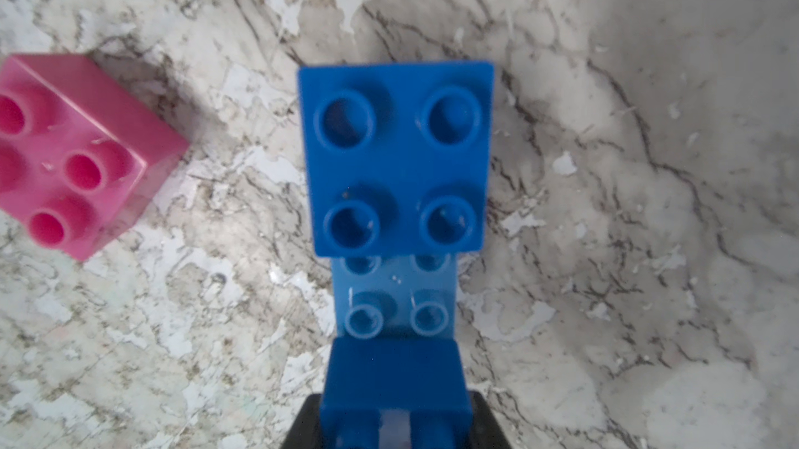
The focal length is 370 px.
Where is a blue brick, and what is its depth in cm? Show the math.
Pixel: (394, 411)
Endpoints: (322, 428), (467, 431)
Apparent size = √((467 - 322)² + (431 - 428)²) = 145 px
True size ≈ 2.9 cm
Distance from the camera = focal length × true size / apparent size = 370 × 2.9 / 145 = 7.4 cm
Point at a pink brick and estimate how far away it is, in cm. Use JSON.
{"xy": [55, 168], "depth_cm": 8.1}
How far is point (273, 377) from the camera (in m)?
0.126
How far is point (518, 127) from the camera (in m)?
0.101
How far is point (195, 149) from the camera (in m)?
0.100
